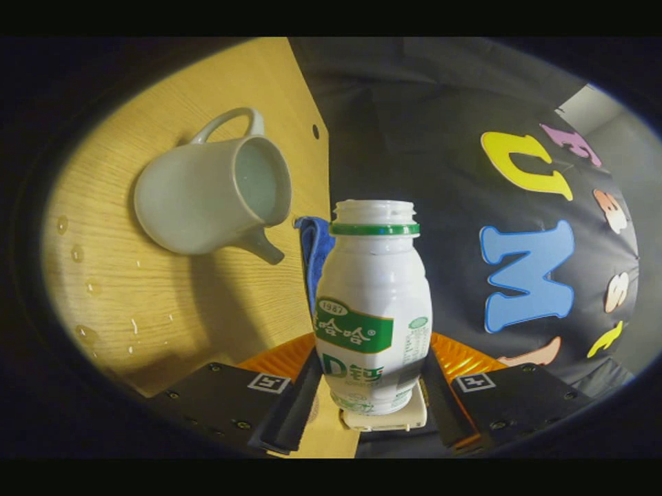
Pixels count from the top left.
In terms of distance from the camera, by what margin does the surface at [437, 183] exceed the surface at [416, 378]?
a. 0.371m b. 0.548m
a. 0.371m
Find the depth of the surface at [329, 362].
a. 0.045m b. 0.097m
b. 0.097m
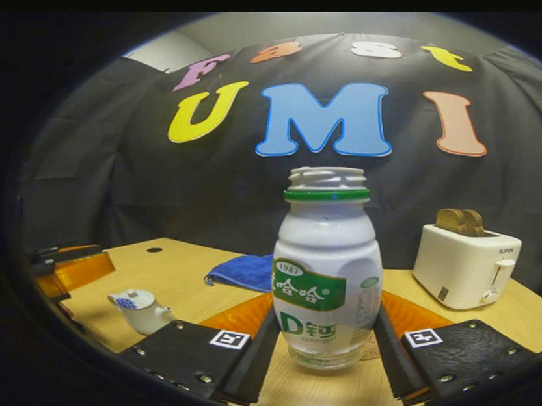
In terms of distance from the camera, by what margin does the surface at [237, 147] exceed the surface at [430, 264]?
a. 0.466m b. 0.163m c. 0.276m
c. 0.276m
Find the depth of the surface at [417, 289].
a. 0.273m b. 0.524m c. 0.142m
a. 0.273m
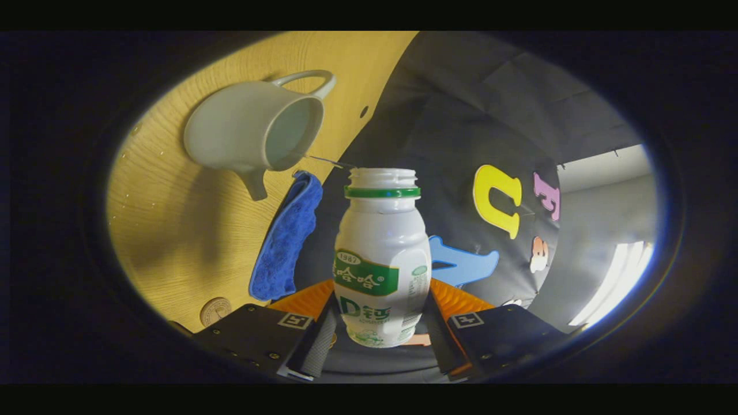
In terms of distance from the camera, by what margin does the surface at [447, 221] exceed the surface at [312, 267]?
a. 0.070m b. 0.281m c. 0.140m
a. 0.070m
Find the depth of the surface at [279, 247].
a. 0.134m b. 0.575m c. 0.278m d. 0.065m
c. 0.278m
